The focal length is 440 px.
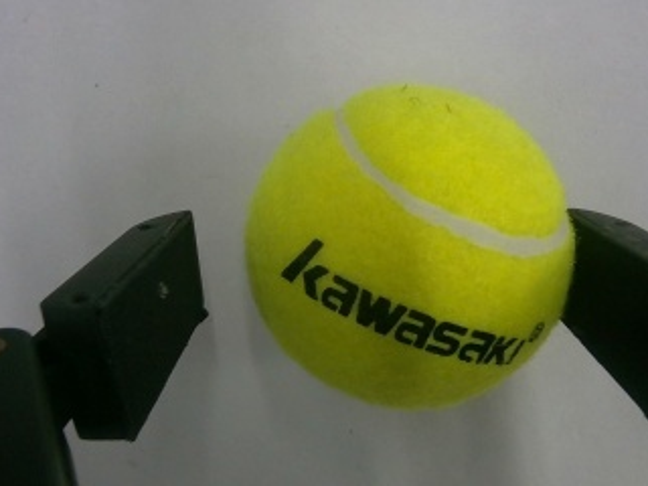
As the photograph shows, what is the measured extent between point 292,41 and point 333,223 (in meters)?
0.089

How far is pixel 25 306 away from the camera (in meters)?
0.136

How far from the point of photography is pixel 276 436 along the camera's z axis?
13.1 centimetres

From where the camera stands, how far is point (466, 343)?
0.066 m

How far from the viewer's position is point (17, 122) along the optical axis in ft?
0.452

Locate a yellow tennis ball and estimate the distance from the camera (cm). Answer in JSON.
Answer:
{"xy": [408, 244], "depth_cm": 6.3}

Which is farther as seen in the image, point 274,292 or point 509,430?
point 509,430

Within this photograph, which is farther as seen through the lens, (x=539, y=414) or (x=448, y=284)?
(x=539, y=414)

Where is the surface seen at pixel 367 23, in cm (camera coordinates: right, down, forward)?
(1.3, -6.6, 13.2)

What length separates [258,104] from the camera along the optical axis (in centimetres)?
13.3

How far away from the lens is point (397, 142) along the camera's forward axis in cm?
6.7

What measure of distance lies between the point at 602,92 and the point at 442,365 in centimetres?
10.9

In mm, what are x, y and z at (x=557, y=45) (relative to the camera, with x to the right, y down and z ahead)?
(70, -59, 128)

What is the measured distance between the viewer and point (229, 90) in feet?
0.439

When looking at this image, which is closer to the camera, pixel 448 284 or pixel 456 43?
pixel 448 284

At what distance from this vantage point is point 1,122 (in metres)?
0.138

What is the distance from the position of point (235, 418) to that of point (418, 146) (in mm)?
102

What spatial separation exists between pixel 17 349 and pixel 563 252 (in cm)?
8.8
